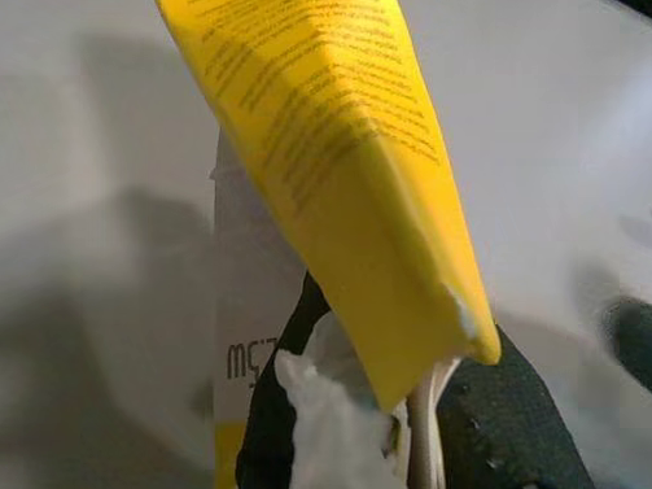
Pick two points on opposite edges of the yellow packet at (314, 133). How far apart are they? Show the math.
Real size ≈ 2.9 cm
Endpoints: (247, 167), (422, 79)
Size in pixels = √((422 - 247)² + (167 - 79)²) = 196 px
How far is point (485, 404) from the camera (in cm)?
6.4
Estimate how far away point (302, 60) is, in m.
0.075
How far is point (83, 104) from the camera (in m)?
0.278
